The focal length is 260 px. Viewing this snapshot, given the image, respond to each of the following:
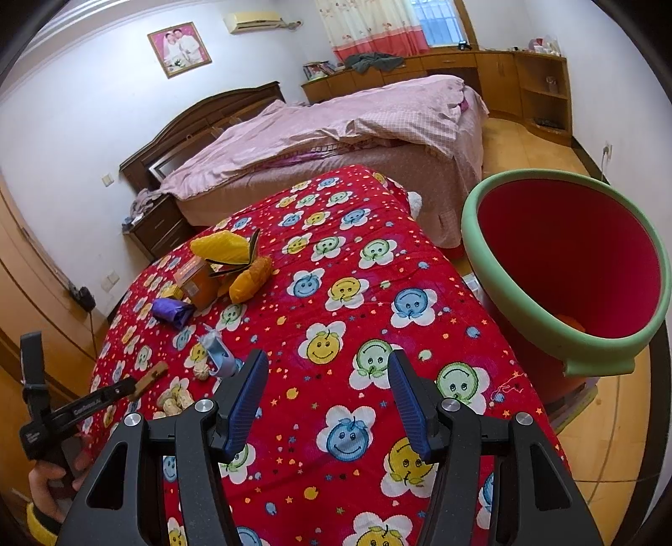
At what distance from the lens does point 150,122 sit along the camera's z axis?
4.967 feet

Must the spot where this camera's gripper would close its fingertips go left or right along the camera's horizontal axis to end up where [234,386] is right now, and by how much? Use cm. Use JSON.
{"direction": "left", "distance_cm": 3.5}

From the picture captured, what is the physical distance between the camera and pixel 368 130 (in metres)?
0.706

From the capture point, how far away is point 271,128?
176.6 cm

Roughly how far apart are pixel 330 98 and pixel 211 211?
8.245 feet

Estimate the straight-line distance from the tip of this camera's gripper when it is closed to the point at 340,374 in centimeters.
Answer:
4.8

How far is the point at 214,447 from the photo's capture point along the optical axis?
0.196ft

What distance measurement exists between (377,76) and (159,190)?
8.623ft

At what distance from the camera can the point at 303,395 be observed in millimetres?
169

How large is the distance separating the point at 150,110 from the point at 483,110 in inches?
110.66

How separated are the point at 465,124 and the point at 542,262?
775 millimetres

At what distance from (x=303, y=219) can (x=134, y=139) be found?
227.3cm

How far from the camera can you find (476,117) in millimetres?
1042

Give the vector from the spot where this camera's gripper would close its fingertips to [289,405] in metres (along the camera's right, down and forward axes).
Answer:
(-0.029, 0.046, 0.038)

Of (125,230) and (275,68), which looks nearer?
(125,230)

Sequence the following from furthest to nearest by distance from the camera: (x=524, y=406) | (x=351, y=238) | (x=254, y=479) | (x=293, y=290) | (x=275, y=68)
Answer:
(x=275, y=68) → (x=351, y=238) → (x=293, y=290) → (x=254, y=479) → (x=524, y=406)

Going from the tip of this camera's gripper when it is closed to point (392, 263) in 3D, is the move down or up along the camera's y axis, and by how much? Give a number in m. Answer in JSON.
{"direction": "up", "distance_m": 0.058}

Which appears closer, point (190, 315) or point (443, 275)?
point (443, 275)

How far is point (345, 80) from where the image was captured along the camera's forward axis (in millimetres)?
2486

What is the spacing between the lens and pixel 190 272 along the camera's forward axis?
0.266m

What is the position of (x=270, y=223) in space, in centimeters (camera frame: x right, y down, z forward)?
(-8.9, -9.6, 37.6)

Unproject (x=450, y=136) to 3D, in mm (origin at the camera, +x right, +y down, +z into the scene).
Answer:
(349, -437, 599)

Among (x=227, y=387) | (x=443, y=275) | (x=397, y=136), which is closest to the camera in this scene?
(x=227, y=387)

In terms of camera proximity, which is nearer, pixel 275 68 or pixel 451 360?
pixel 451 360

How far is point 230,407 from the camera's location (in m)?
0.073

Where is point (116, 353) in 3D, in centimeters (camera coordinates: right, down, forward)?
(-34.6, 10.7, 30.7)

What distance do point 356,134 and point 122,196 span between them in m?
1.950
